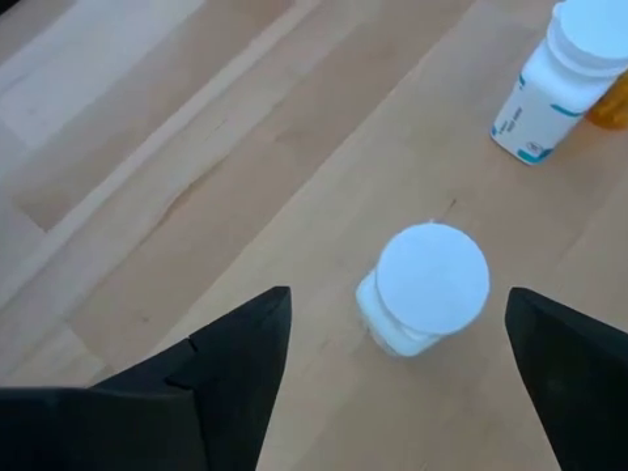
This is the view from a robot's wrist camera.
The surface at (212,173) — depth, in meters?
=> Around 0.257 meters.
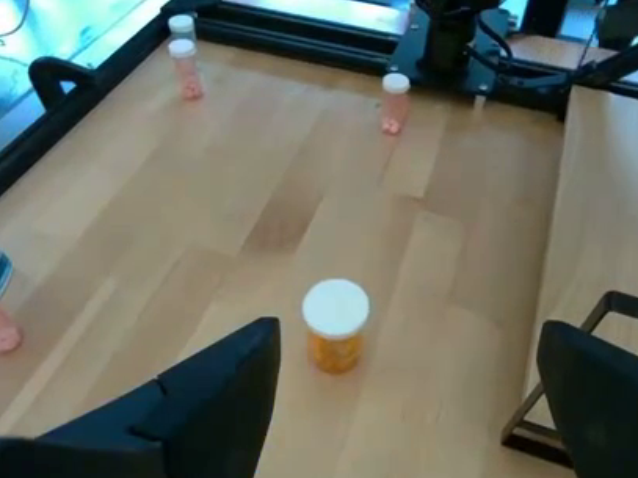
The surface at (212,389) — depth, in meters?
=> Around 0.075 meters.
